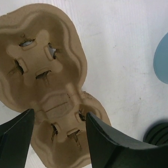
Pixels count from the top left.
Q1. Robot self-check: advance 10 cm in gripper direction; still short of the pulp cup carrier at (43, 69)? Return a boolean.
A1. false

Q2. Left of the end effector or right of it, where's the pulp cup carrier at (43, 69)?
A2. Left for the pulp cup carrier at (43, 69).

